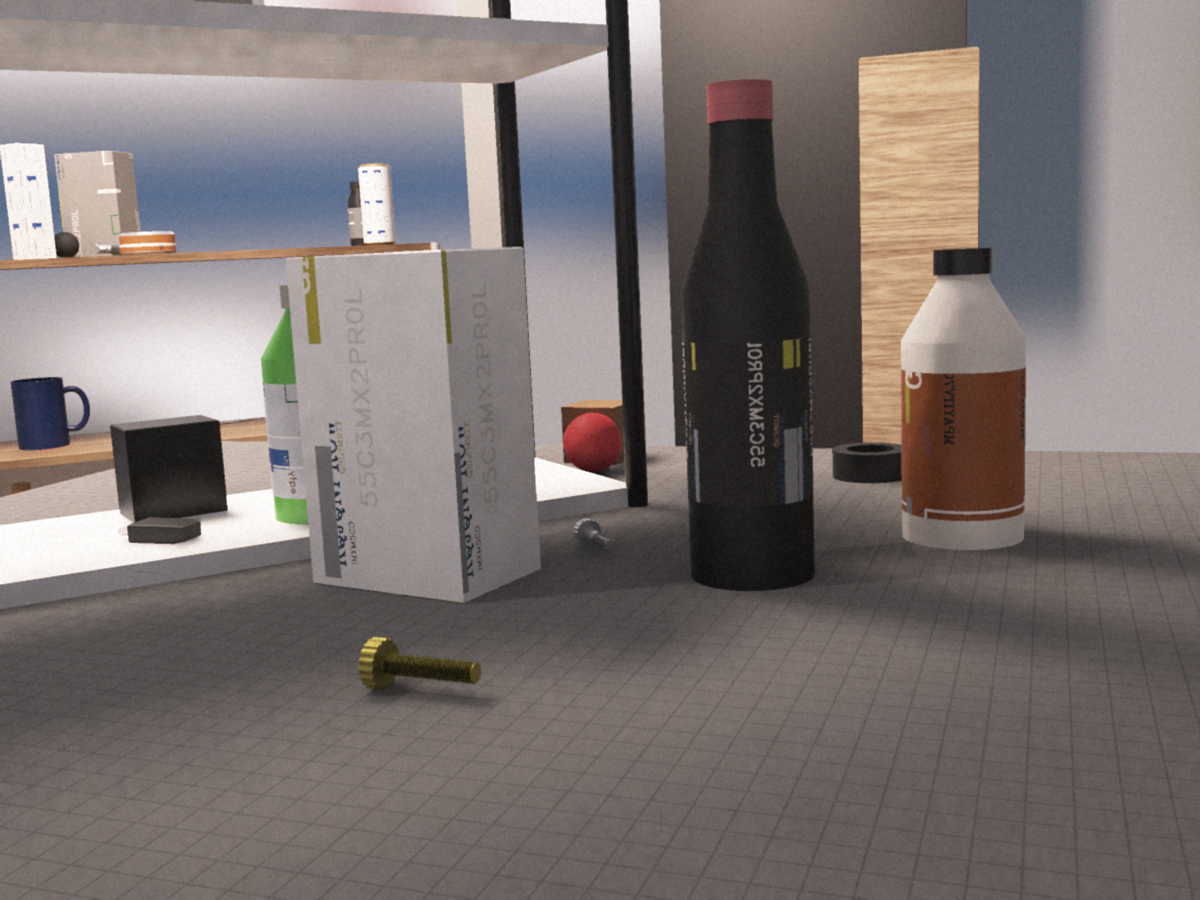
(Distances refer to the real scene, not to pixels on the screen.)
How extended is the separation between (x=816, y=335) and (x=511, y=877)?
8.542 ft

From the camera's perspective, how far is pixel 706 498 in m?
0.571

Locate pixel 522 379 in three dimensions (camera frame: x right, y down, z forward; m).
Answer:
(-0.038, -0.035, 0.601)

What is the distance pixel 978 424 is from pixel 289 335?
0.376 m

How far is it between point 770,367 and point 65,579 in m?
0.362

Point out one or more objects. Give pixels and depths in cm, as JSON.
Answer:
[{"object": "bottle", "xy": [747, 364], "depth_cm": 55.1}]

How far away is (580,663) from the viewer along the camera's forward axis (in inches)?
18.86

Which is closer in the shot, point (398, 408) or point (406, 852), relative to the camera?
point (406, 852)

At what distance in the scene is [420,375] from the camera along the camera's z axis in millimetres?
559

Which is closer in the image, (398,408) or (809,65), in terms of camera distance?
(398,408)

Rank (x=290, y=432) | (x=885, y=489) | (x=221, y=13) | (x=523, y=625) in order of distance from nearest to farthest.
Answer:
(x=523, y=625)
(x=221, y=13)
(x=290, y=432)
(x=885, y=489)

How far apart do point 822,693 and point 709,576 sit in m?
0.146

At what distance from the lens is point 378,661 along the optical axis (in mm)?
454

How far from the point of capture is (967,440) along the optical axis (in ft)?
2.017

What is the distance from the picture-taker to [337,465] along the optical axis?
1.950 ft

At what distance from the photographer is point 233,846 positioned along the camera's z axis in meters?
0.341

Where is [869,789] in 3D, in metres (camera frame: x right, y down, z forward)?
(0.079, 0.099, 0.358)

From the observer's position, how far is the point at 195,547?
0.654 m
